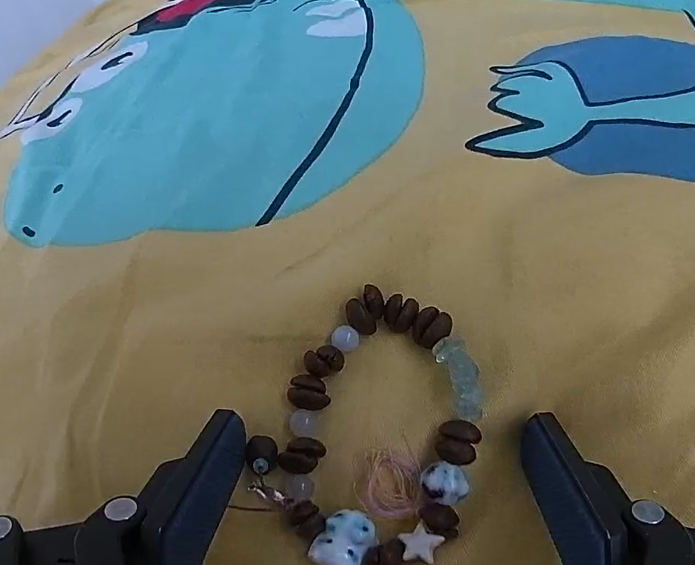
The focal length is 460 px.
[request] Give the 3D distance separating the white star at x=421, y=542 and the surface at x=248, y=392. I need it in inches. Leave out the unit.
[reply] 2.5
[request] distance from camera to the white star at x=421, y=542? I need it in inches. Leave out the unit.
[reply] 3.7
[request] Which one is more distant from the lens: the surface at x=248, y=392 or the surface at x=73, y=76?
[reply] surface at x=73, y=76
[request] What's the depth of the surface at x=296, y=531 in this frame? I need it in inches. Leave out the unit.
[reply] 4.1
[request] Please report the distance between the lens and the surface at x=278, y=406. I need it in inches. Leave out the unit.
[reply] 4.8
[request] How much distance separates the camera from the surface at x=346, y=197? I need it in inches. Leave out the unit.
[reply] 6.5
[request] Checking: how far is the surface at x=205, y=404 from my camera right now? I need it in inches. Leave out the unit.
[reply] 5.0
